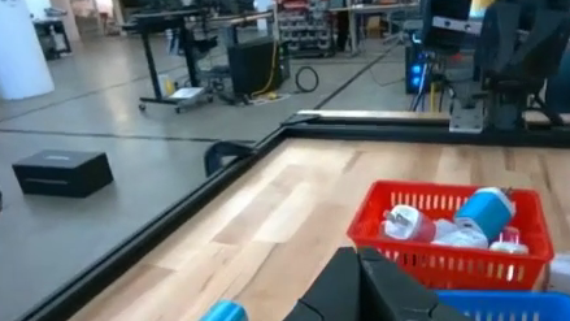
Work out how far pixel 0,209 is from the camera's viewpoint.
271.0 cm.
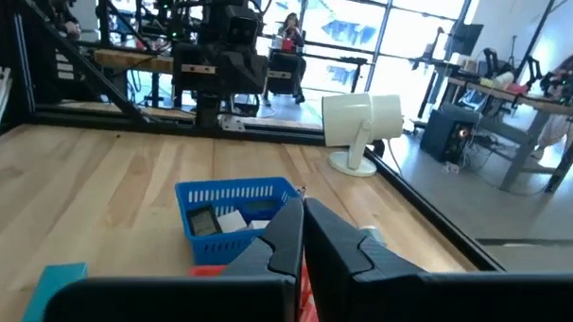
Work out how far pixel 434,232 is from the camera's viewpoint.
49.0 cm.
